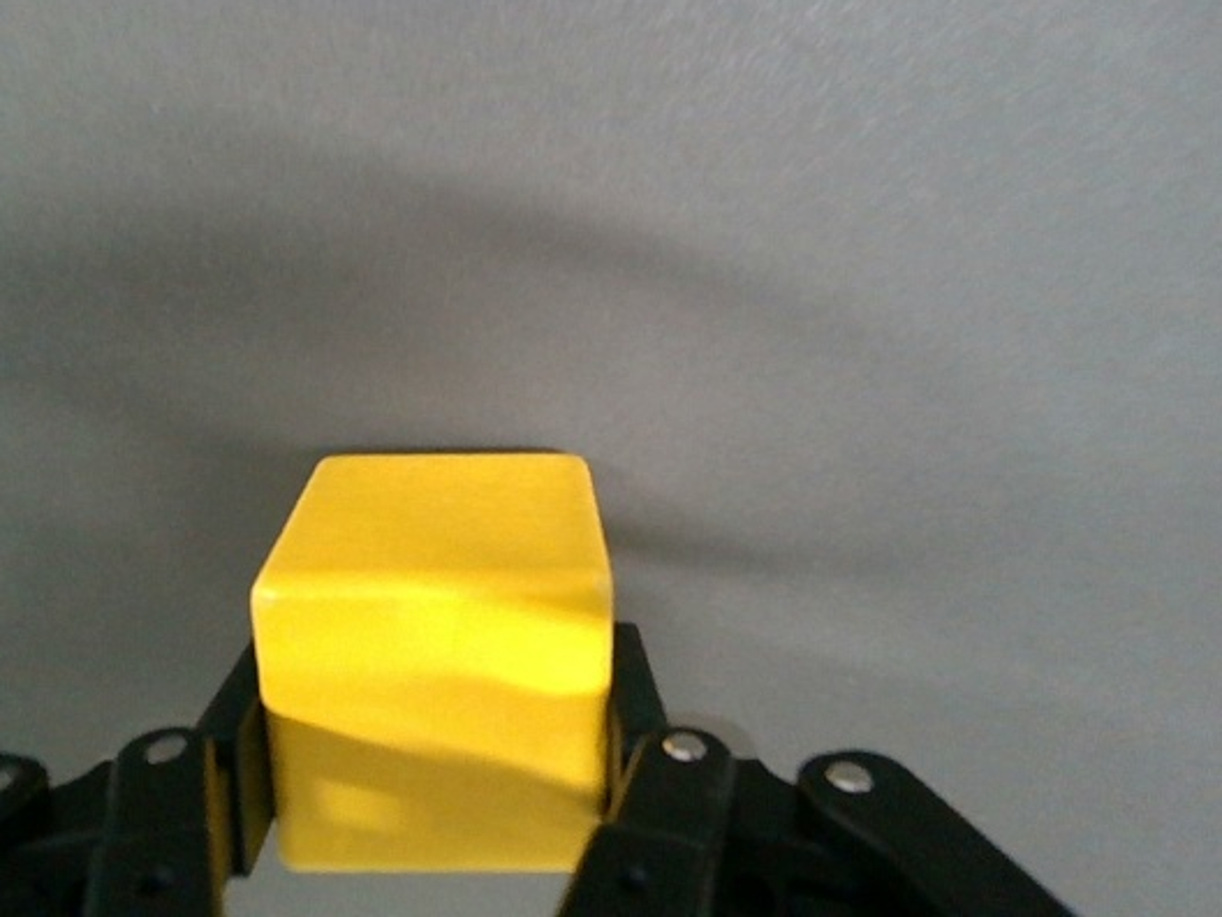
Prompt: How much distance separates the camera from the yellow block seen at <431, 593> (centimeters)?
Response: It's about 12.5 cm away.

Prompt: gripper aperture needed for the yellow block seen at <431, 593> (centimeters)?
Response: It measures about 5.0 cm.

